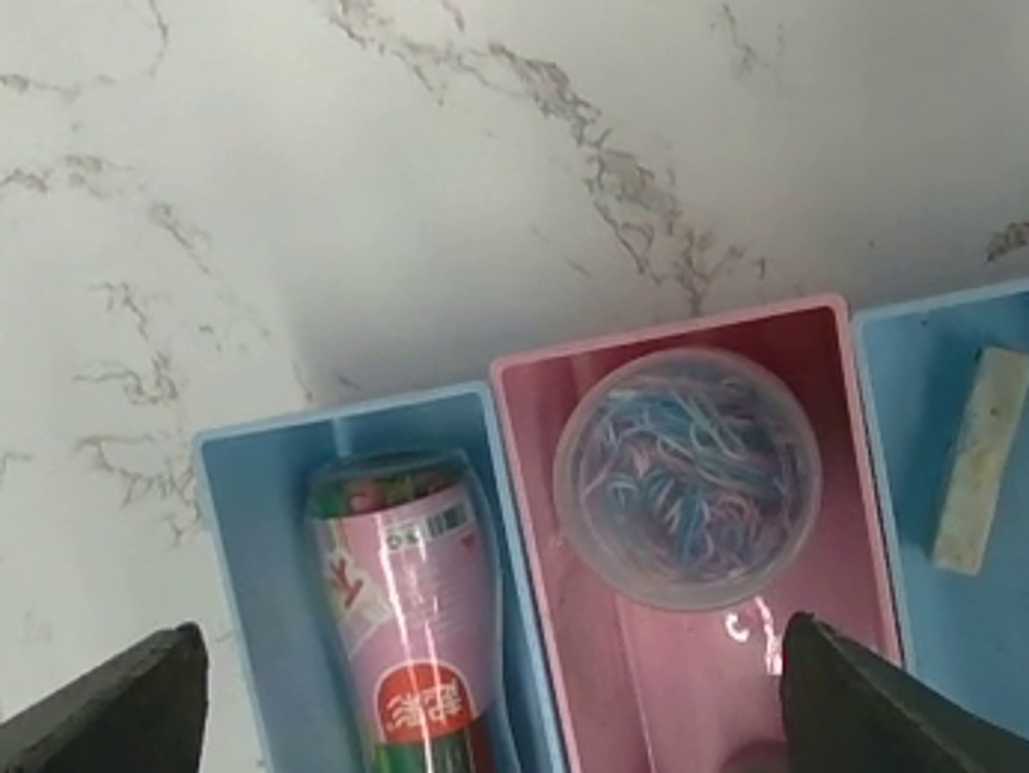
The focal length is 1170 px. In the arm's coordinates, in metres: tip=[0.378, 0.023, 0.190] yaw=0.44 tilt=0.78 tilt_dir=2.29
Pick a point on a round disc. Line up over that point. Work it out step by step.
Round disc: at (688, 480)
Where the gripper would land: (644, 505)
Gap right in the picture ≈ 0.010 m
Gap up in the picture ≈ 0.007 m
Picture right, in the arm's axes = (cos(yaw), sin(yaw)) = (cos(0.44), sin(0.44)) = (0.905, 0.426)
Picture up, in the arm's axes = (-sin(yaw), cos(yaw)) = (-0.426, 0.905)
Move = gap right × picture right + gap up × picture up = 0.010 × (0.905, 0.426) + 0.007 × (-0.426, 0.905) = (0.006, 0.011) m
Goal = tip + move = (0.378, 0.023) + (0.006, 0.011) = (0.384, 0.034) m
Length of the move = √(0.006² + 0.011²) = 0.013 m
Lined up to begin with (within 0.02 m)? 0.013 < 0.02, so yes
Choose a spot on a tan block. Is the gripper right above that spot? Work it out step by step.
Tan block: at (982, 459)
Where the gripper would land: (644, 505)
Gap right in the picture ≈ 0.078 m
Gap up in the picture ≈ 0.012 m
Picture right, in the arm's axes = (cos(yaw), sin(yaw)) = (cos(0.44), sin(0.44)) = (0.905, 0.426)
Picture up, in the arm's axes = (-sin(yaw), cos(yaw)) = (-0.426, 0.905)
Move = gap right × picture right + gap up × picture up = 0.078 × (0.905, 0.426) + 0.012 × (-0.426, 0.905) = (0.065, 0.044) m
Goal = tip + move = (0.378, 0.023) + (0.065, 0.044) = (0.443, 0.067) m
Length of the move = √(0.065² + 0.044²) = 0.078 m
Lined up (within 0.02 m)? 0.078 ≥ 0.02, so no
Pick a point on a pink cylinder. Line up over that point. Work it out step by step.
Pink cylinder: at (417, 709)
Where the gripper would land: (644, 505)
Gap right in the picture ≈ -0.056 m
Gap up in the picture ≈ -0.052 m
Picture right, in the arm's axes = (cos(yaw), sin(yaw)) = (cos(0.44), sin(0.44)) = (0.905, 0.426)
Picture up, in the arm's axes = (-sin(yaw), cos(yaw)) = (-0.426, 0.905)
Move = gap right × picture right + gap up × picture up = -0.056 × (0.905, 0.426) + (-0.052) × (-0.426, 0.905) = (-0.029, -0.071) m
Goal = tip + move = (0.378, 0.023) + (-0.029, -0.071) = (0.349, -0.048) m
Length of the move = √((-0.029)² + (-0.071)²) = 0.077 m
Lined up to begin with (within 0.02 m)? 0.077 ≥ 0.02, so no
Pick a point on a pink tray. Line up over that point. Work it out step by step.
Pink tray: at (682, 709)
Where the gripper would land: (644, 505)
Gap right in the picture ≈ 0.005 m
Gap up in the picture ≈ -0.062 m
Picture right, in the arm's axes = (cos(yaw), sin(yaw)) = (cos(0.44), sin(0.44)) = (0.905, 0.426)
Picture up, in the arm's axes = (-sin(yaw), cos(yaw)) = (-0.426, 0.905)
Move = gap right × picture right + gap up × picture up = 0.005 × (0.905, 0.426) + (-0.062) × (-0.426, 0.905) = (0.031, -0.054) m
Goal = tip + move = (0.378, 0.023) + (0.031, -0.054) = (0.409, -0.031) m
Length of the move = √(0.031² + (-0.054)²) = 0.062 m
Lined up to begin with (within 0.02 m)? 0.062 ≥ 0.02, so no
